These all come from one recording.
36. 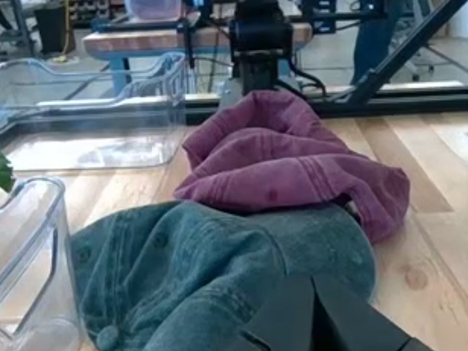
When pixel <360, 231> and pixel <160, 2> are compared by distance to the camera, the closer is pixel <360, 231>.
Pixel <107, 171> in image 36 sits 64.8 cm from the camera.
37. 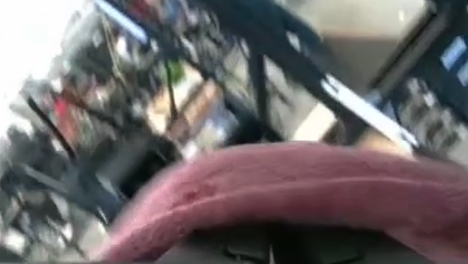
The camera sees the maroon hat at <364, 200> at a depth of 8.1 cm.
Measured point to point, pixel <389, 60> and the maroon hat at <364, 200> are 66.2 cm apart.
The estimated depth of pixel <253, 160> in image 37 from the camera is 9.2 cm.
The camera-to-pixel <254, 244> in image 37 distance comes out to 6.6 cm.
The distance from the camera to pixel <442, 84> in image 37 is 65.4 cm.
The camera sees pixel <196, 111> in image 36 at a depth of 81.1 cm.
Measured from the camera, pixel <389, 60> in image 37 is 68.7 cm away.
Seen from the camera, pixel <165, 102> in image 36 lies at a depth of 75.4 cm.
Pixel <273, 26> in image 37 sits 59.1 cm from the camera.
